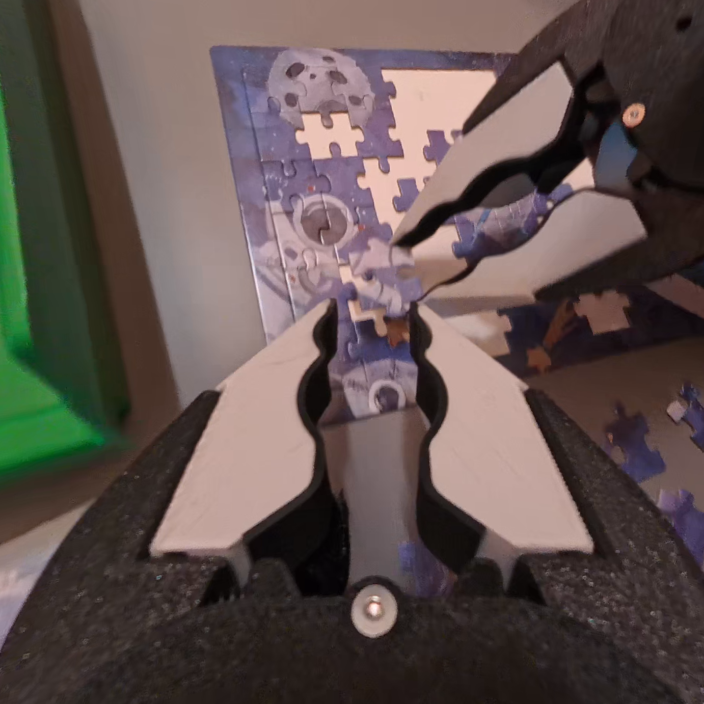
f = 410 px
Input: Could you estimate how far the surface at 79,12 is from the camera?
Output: 22.2cm
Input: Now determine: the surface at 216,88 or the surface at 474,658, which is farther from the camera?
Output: The surface at 216,88
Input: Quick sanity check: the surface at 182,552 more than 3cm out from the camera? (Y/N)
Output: Y
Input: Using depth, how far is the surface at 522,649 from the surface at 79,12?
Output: 31.9cm
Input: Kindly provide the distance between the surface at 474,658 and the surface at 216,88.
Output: 26.5cm
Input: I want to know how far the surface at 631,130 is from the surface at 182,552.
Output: 16.3cm
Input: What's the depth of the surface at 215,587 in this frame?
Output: 6.0cm
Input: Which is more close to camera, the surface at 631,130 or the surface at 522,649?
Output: The surface at 522,649
